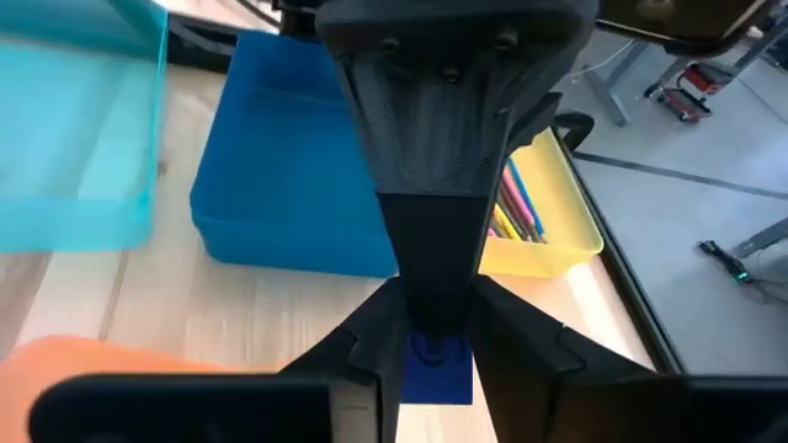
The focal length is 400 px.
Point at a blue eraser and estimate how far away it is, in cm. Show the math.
Pixel: (438, 357)
Edges: (436, 402), (439, 337)
Size in the image = sqrt((439 - 436)^2 + (402 - 337)^2) = 65 px
True size ≈ 1.7 cm
Distance = focal length * true size / size in the image = 400 * 1.7 / 65 = 10.5 cm
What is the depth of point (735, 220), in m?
2.498
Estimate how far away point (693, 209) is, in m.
2.417
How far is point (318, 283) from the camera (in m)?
0.342
